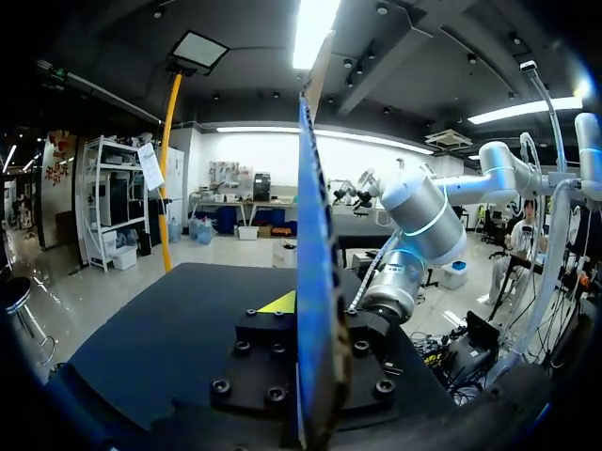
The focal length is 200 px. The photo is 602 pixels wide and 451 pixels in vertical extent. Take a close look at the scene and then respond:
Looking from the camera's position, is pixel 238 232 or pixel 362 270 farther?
pixel 238 232

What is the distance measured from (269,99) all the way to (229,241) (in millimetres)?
3394

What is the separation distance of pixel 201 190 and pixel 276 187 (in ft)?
6.038

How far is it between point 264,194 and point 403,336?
4254 millimetres

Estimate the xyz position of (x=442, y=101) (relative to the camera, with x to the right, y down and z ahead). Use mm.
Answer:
(3119, -2649, 3013)

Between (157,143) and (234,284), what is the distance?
400.3 centimetres

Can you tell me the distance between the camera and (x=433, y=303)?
1631 millimetres

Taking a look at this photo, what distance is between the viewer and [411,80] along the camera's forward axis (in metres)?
2.629

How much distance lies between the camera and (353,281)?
62.7 cm

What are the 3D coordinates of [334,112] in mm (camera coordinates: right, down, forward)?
(764, -2614, 4253)

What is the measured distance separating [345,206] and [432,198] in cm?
389.1

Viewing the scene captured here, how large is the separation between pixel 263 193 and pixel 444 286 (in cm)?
387.3

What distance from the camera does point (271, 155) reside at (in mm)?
4707

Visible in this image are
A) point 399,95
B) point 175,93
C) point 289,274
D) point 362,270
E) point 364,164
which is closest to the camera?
point 289,274

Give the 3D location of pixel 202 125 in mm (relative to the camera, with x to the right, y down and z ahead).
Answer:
(-2488, -2370, 4094)

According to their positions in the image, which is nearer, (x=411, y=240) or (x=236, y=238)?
(x=411, y=240)

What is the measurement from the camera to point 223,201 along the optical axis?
4218mm

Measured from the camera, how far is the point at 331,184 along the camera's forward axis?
186.42 inches

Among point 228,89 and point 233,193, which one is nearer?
point 228,89

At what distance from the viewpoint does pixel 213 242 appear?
3.591 metres

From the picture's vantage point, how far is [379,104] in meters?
4.005

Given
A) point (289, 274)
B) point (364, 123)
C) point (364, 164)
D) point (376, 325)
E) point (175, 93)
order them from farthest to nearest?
point (364, 164) → point (364, 123) → point (175, 93) → point (289, 274) → point (376, 325)

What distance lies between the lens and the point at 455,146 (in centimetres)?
418.9
